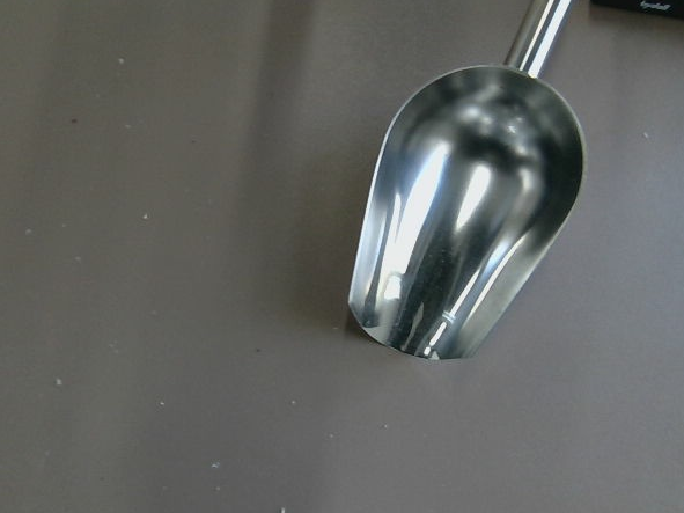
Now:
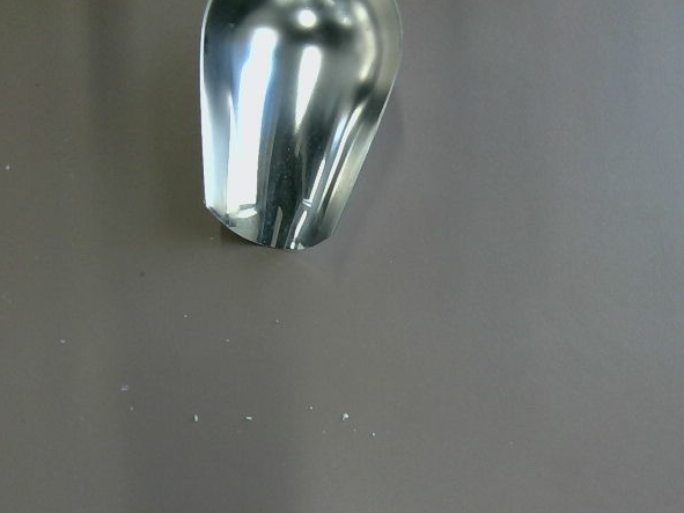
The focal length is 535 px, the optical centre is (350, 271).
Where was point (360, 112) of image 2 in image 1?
[522, 242]
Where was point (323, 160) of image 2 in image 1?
[473, 277]
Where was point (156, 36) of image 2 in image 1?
[320, 117]
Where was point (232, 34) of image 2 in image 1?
[408, 139]
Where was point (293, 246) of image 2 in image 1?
[425, 355]
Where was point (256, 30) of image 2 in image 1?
[433, 141]
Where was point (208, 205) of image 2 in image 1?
[350, 301]
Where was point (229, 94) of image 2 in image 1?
[397, 196]
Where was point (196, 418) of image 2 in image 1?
[282, 511]
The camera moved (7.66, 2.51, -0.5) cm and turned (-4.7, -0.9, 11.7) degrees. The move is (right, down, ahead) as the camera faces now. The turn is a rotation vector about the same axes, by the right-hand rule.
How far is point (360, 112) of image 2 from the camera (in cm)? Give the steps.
Match in image 1: (522, 242)
Lens distortion: small
Corrected for the turn = (522, 242) rotated by (4.7, 0.9, -11.7) degrees = (519, 162)
Disparity in x = 519 - 360 = 159 px
Pixels from centre = 519 - 350 = 169 px
Depth = (focal length * move right - pixels from centre * move ahead) / disparity = (535 * 7.66 - 169 * (-0.5)) / 159 = (4098.1 - (-84.5)) / 159 = 4182.6 / 159 = 26.3 cm
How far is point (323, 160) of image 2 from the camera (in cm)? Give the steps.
Match in image 1: (473, 277)
Lens distortion: small
Corrected for the turn = (473, 277) rotated by (4.7, 0.9, -11.7) degrees = (477, 207)
Disparity in x = 477 - 323 = 154 px
Pixels from centre = 477 - 350 = 127 px
Depth = (focal length * move right - pixels from centre * move ahead) / disparity = (535 * 7.66 - 127 * (-0.5)) / 154 = (4098.1 - (-63.5)) / 154 = 4161.6 / 154 = 27.0 cm
